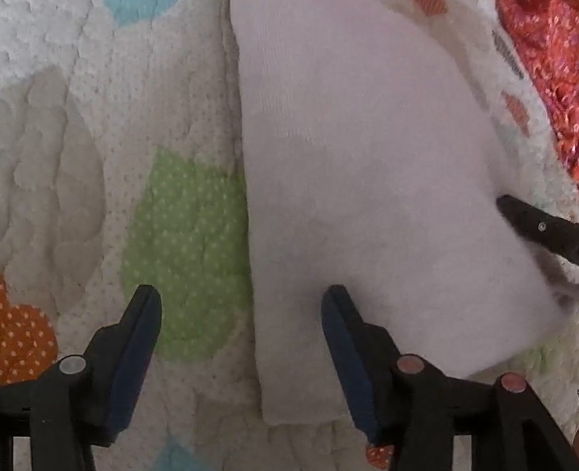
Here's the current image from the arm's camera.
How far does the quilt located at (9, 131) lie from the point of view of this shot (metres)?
About 0.136 m.
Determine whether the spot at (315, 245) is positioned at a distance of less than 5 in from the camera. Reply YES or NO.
NO.
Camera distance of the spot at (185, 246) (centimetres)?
The spot at (185, 246) sits about 15.8 cm away.
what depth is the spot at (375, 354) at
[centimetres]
I'd say 8.8 cm.
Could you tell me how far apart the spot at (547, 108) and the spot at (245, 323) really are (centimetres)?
Somewhere around 53.7 cm.
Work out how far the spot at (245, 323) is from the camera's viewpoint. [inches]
It's 6.2 in away.
